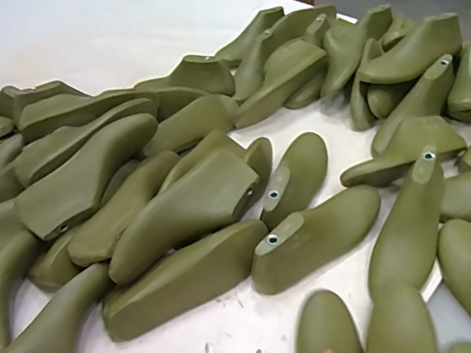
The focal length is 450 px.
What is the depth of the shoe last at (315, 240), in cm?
67.1
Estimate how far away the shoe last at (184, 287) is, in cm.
63.9
